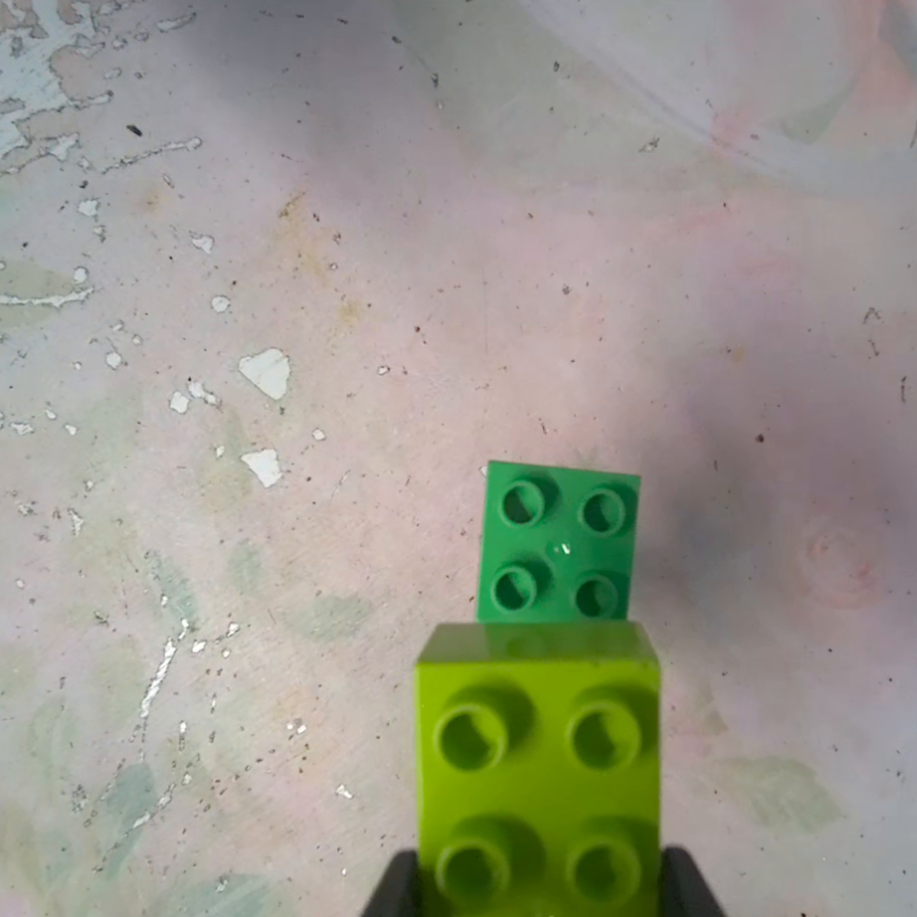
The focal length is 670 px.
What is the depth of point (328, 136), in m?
0.275
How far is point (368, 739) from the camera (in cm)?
27.8
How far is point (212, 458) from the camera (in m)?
0.276
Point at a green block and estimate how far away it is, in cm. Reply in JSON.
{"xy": [538, 703], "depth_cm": 8.4}
